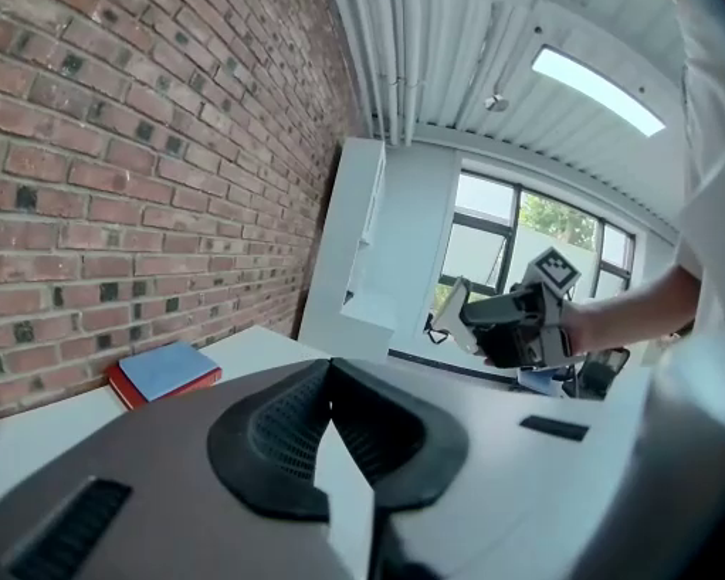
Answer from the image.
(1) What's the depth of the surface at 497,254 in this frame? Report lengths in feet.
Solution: approximately 9.3 feet
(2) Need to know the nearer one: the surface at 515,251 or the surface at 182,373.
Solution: the surface at 182,373
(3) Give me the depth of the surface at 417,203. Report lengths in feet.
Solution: approximately 8.0 feet
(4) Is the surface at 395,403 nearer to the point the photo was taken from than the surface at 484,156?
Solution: yes
